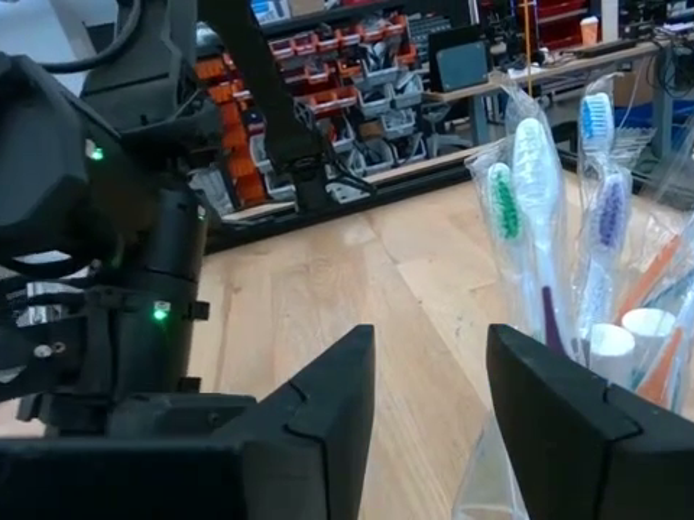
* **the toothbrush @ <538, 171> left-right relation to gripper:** right
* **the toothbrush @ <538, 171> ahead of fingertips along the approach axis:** 0.057 metres
